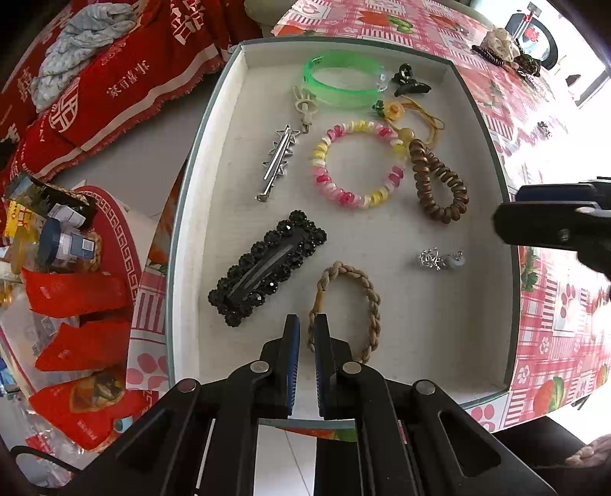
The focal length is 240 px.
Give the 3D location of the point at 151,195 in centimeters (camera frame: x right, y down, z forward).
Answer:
(-62.1, -26.0, 75.7)

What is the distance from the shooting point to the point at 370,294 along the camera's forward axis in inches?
5.27

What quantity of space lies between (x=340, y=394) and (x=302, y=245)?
89mm

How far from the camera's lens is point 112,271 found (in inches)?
13.92

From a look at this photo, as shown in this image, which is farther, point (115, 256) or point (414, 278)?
point (115, 256)

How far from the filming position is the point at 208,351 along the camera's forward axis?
0.442 ft

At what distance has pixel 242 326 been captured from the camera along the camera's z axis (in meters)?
0.14

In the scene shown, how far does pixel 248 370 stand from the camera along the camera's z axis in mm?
76

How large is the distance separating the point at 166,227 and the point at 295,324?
102mm

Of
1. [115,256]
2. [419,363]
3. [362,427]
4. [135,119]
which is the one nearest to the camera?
[362,427]

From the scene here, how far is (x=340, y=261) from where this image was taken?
5.39 inches

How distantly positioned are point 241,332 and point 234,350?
0.041ft

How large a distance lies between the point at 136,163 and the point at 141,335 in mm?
1048

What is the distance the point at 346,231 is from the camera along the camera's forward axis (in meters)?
0.14

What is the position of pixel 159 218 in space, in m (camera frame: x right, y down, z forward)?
(-0.558, -0.159, 0.744)

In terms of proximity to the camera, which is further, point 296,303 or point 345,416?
point 296,303

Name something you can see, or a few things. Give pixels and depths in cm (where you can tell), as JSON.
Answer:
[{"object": "white tray", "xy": [214, 190], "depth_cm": 15.2}, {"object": "brown coil tie", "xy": [420, 179]}, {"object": "green bangle", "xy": [340, 79]}, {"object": "small silver charm", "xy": [439, 261], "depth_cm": 13.7}, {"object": "tan braided hair tie", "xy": [374, 301]}, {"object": "silver star clip", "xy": [279, 161], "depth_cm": 14.6}]

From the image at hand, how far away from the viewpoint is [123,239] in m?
0.37
